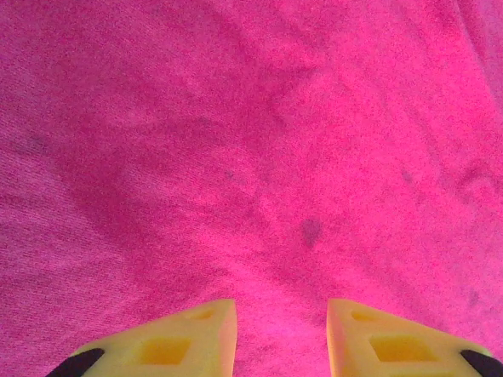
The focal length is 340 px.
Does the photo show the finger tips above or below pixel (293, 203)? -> below
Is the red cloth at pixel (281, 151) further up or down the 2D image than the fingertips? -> up
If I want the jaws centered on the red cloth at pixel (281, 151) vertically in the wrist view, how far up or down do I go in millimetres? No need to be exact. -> up 26 mm
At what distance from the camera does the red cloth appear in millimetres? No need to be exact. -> about 141 mm
